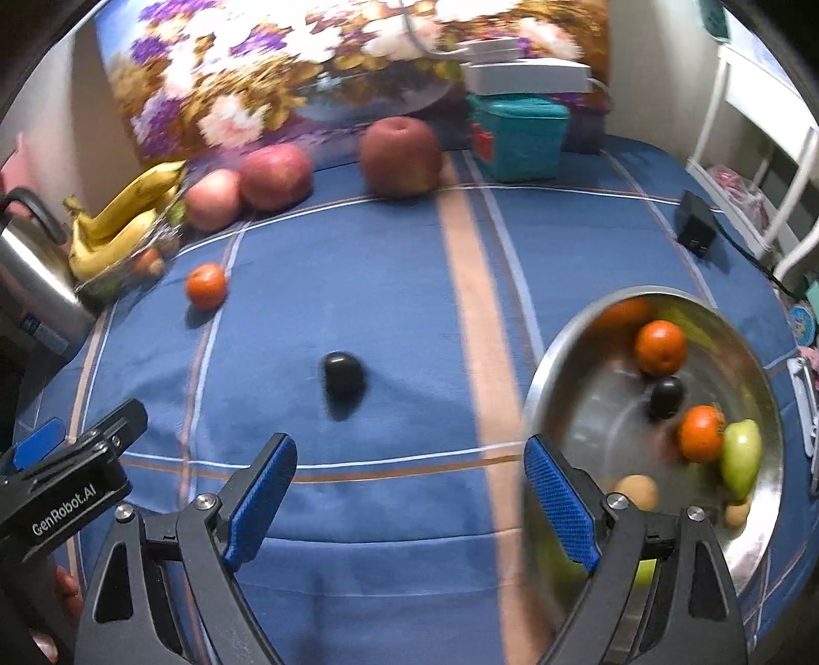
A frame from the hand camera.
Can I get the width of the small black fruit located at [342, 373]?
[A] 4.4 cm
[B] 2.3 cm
B

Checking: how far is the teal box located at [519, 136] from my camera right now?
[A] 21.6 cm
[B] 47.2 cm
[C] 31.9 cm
A

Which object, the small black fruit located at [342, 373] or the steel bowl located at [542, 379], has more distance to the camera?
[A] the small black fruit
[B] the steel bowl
A

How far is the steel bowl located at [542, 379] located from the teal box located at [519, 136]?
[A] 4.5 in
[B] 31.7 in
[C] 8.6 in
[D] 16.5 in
C

